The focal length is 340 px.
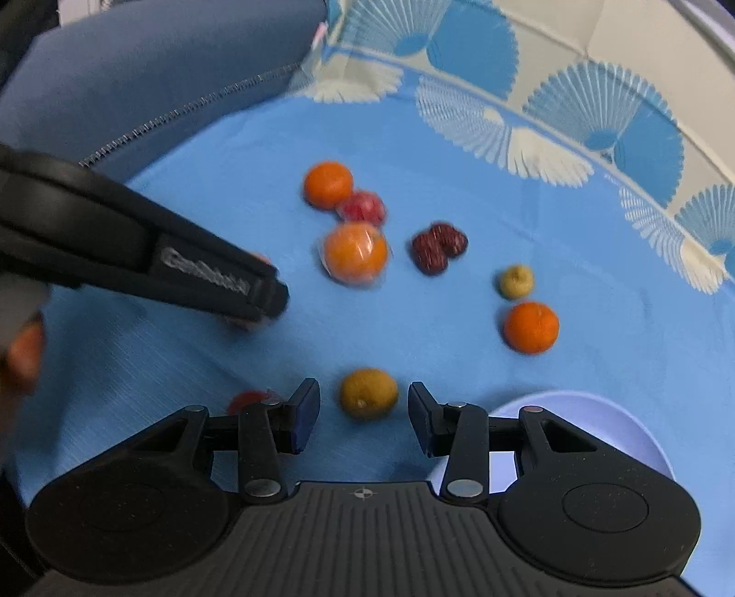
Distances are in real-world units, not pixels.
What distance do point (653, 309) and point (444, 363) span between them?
0.819 ft

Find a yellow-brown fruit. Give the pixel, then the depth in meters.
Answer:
[369, 394], 0.157 meters

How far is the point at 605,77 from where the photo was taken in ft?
0.992

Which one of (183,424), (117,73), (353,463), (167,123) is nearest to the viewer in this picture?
(183,424)

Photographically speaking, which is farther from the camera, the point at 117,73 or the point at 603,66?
the point at 603,66

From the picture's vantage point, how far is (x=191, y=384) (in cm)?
16.4

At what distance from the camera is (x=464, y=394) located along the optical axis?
18.6 centimetres

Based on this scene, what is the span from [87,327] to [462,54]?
1.711 feet

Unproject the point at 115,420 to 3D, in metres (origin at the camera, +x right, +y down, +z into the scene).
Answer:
(-0.133, 0.060, 0.141)

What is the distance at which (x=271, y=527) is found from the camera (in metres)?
0.046

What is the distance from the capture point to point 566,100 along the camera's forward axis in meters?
0.351

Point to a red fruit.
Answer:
(251,400)

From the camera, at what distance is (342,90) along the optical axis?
1.388 feet

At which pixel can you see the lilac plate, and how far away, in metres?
(597, 413), 0.162 metres

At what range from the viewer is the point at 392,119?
1.237 ft

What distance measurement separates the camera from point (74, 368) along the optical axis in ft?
0.495

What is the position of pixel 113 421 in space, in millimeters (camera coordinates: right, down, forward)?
(-134, 61, 140)

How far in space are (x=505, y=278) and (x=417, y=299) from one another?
0.071 meters

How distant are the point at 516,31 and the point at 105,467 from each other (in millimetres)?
553

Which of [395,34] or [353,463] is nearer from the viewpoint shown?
[353,463]
